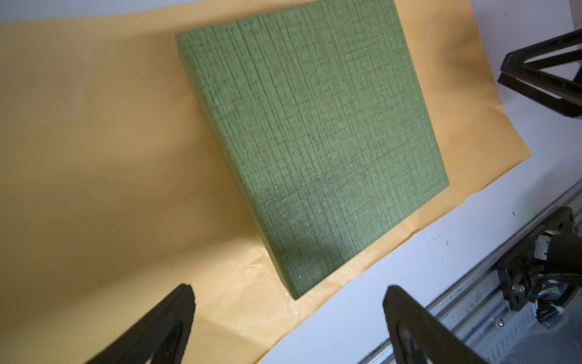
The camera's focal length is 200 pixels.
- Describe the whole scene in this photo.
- A flat, dark green box-like object with fine lines on its surface lies at an angle on a sheet of brown paper, which is spread over a white surface. Two dark, blurry gripper fingers reach in from the bottom edge. On the right are a black angular part and some metal rails with dark hardware.
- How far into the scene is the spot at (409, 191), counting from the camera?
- 5.0 inches
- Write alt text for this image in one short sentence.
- A flat green box rests on brown paper in front of a robot gripper's dark fingers.
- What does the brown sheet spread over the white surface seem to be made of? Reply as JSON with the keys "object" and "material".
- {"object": "brown sheet", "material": "paper"}
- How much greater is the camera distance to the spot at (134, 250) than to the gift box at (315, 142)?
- 1.4 inches
